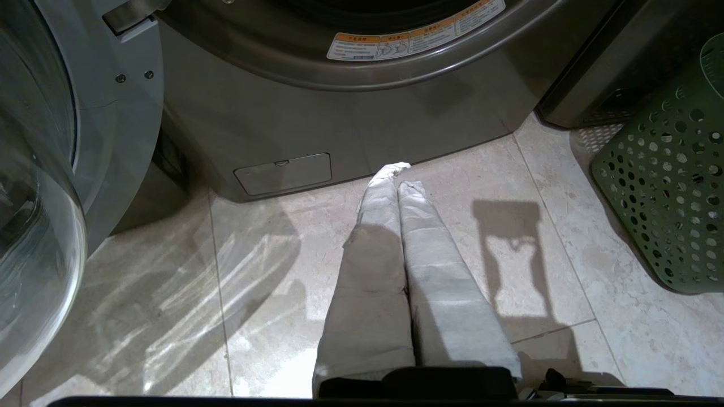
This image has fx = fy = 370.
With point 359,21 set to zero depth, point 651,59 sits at two hundred twenty-one millimetres.
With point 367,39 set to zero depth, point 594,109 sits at three hundred twenty-seven millimetres.
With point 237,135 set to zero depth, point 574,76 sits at one hundred ninety-eight millimetres.
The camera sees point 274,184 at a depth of six hundred ninety-six millimetres.
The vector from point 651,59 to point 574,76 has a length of one hundred twenty-five millimetres.
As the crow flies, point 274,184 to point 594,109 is seven hundred four millimetres.
